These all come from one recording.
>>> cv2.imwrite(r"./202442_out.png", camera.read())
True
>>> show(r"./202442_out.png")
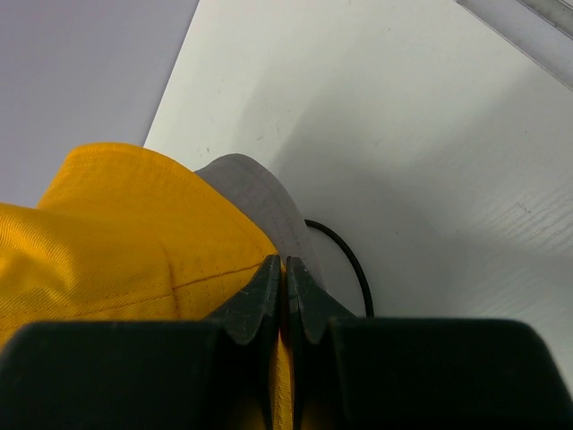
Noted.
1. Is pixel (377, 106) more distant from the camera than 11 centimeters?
Yes.
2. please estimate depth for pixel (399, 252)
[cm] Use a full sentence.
Pixel (399, 252) appears at a camera distance of 22.8 centimeters.
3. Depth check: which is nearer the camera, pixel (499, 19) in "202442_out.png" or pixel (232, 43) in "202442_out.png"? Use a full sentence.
Of pixel (499, 19) in "202442_out.png" and pixel (232, 43) in "202442_out.png", the lower depth value goes to pixel (499, 19) in "202442_out.png".
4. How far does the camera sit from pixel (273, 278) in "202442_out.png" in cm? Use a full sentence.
The distance between the camera and pixel (273, 278) in "202442_out.png" comes out to 11.5 centimeters.
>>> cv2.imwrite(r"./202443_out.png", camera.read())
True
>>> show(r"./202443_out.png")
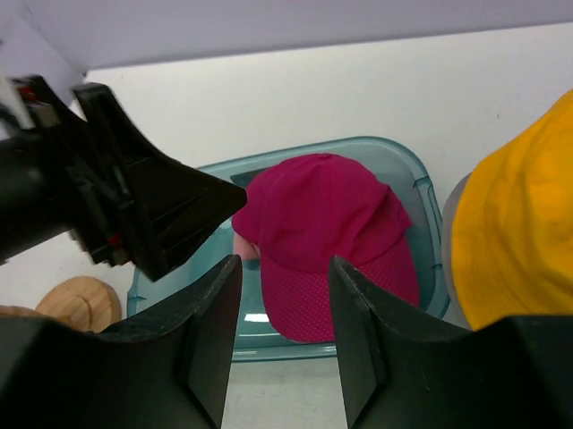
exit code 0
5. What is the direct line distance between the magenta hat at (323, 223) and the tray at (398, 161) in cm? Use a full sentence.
The estimated distance from the tray at (398, 161) to the magenta hat at (323, 223) is 12.4 centimeters.
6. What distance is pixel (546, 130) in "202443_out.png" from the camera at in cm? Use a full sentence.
From the lens, pixel (546, 130) in "202443_out.png" is about 21.9 centimeters away.
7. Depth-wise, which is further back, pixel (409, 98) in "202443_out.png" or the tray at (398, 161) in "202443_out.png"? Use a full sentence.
Out of pixel (409, 98) in "202443_out.png" and the tray at (398, 161) in "202443_out.png", the one further from the camera is pixel (409, 98) in "202443_out.png".
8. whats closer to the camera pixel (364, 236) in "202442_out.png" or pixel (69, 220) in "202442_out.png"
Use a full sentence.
Measured from the camera, the closer of pixel (364, 236) in "202442_out.png" and pixel (69, 220) in "202442_out.png" is pixel (69, 220) in "202442_out.png".
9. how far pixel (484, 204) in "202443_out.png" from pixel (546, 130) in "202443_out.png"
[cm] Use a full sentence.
The distance separating pixel (484, 204) in "202443_out.png" and pixel (546, 130) in "202443_out.png" is roughly 7.4 centimeters.
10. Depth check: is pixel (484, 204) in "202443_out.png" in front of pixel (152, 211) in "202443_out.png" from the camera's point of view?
No.
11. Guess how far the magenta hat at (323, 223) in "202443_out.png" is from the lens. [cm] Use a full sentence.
The camera depth at the magenta hat at (323, 223) in "202443_out.png" is 36.0 centimeters.
